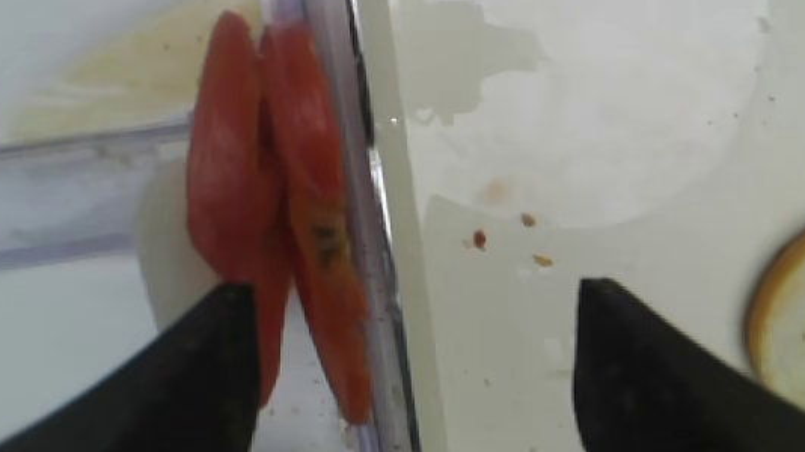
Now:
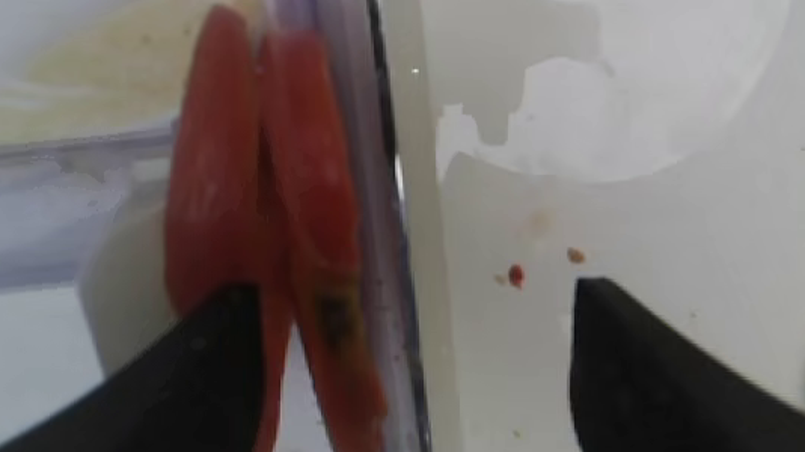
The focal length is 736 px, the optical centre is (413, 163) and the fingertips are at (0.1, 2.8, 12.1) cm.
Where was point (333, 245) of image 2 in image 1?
[324, 180]
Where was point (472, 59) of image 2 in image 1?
[435, 67]
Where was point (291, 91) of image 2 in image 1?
[288, 65]
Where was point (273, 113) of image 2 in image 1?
[273, 86]
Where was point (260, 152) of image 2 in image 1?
[260, 126]
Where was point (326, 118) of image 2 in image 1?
[317, 81]
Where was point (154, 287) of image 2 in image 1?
[182, 237]
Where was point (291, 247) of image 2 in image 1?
[288, 192]
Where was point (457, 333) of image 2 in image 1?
[432, 292]
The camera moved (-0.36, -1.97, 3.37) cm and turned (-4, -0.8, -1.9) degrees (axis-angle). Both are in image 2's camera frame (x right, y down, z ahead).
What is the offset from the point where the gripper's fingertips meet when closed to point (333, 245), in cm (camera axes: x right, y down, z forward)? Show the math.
Match in image 1: (324, 180)
Lens distortion: small
Without the rotation = (324, 180) rotated by (4, 0.8, 1.9) degrees = (335, 126)
Parallax in y = 126 - 245 = -119 px
Pixels from centre = 126 - 163 = -37 px
Depth = (focal length × move down - pixels from centre × move ahead) / parallax = (736 × (-1.97) - (-37) × 3.37) / (-119) = (-1449.92 - (-124.69)) / (-119) = -1325.23 / (-119) = 11.1 cm
Right of the camera = (x - centre x) × depth / focal length = (333 - 413) × 11.1 / 736 = -1.2 cm
Down from the camera = (y - centre y) × depth / focal length = (245 - 163) × 11.1 / 736 = 1.2 cm
Offset = (right, down, depth) - fingertips = (-1.2, 1.2, 11.1) - (0.1, 2.8, 12.1) = (-1.3, -1.6, -1.0) cm
Is that point where the fingertips would close? no
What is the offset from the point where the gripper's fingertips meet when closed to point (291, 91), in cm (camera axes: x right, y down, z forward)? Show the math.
Match in image 1: (288, 65)
Lens distortion: small
Without the rotation = (288, 65) rotated by (4, 0.8, 1.9) degrees = (301, 8)
Parallax in y = 8 - 91 = -83 px
Pixels from centre = 8 - 163 = -155 px
Depth = (focal length × move down - pixels from centre × move ahead) / parallax = (736 × (-1.97) - (-155) × 3.37) / (-83) = (-1449.92 - (-522.35)) / (-83) = -927.57 / (-83) = 11.2 cm
Right of the camera = (x - centre x) × depth / focal length = (291 - 413) × 11.2 / 736 = -1.9 cm
Down from the camera = (y - centre y) × depth / focal length = (91 - 163) × 11.2 / 736 = -1.1 cm
Offset = (right, down, depth) - fingertips = (-1.9, -1.1, 11.2) - (0.1, 2.8, 12.1) = (-2.0, -3.9, -0.9) cm
Is that point where the fingertips would close? no
